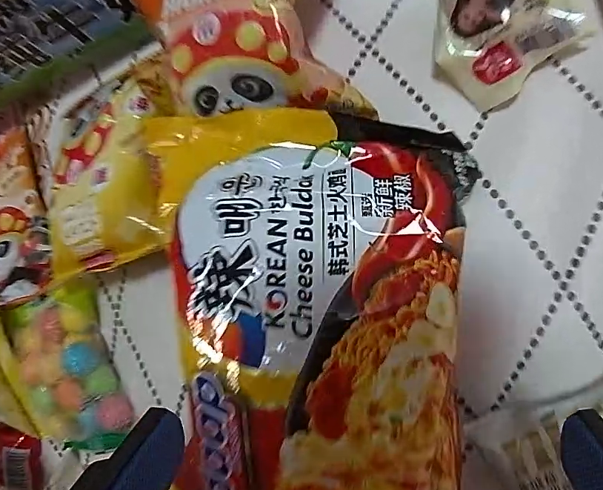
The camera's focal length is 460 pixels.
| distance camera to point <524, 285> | 15.5 centimeters |
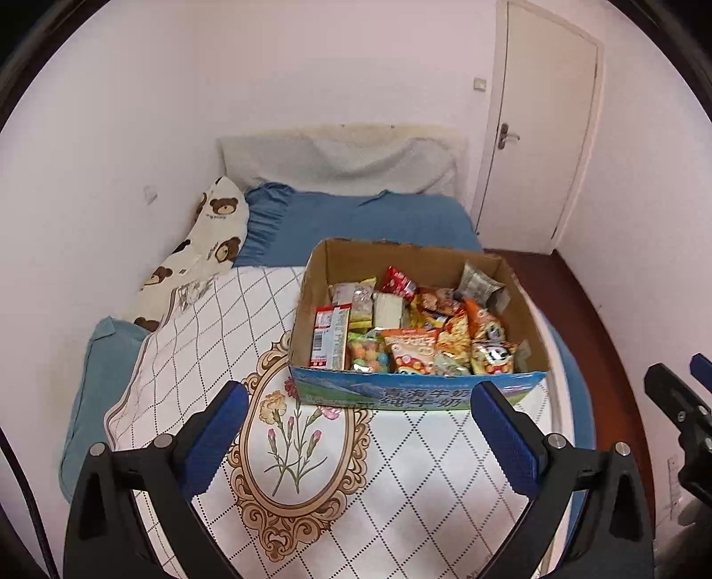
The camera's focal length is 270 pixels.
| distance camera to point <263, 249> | 122.1 centimeters |
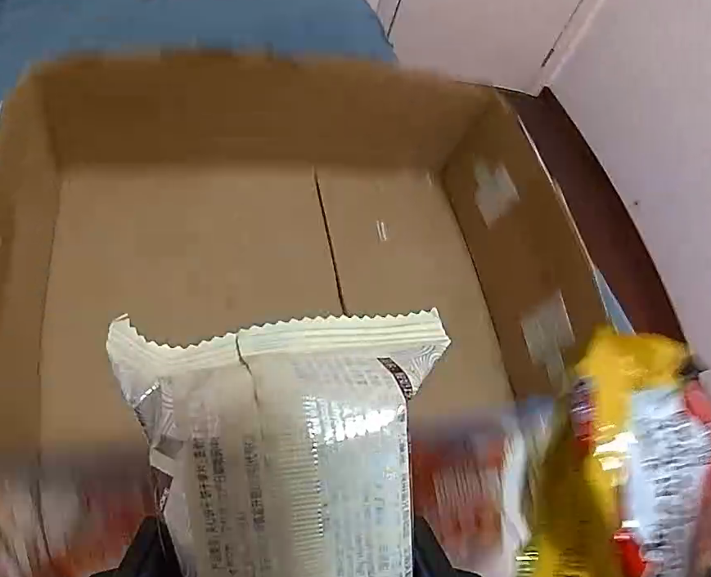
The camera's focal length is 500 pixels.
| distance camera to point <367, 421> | 9.3 centimeters |
